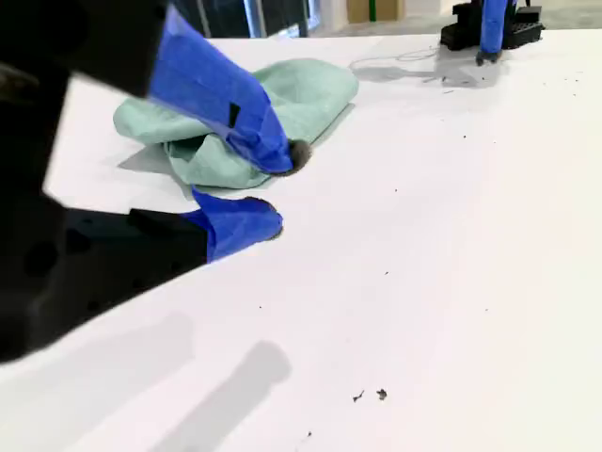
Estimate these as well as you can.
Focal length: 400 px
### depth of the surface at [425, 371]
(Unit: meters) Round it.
0.14 m

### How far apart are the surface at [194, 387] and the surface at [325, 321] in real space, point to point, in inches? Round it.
2 in

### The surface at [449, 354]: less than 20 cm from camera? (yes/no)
yes

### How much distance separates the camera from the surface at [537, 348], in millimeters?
140 mm

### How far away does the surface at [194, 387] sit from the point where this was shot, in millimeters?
137 mm

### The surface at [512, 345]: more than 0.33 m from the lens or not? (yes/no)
no

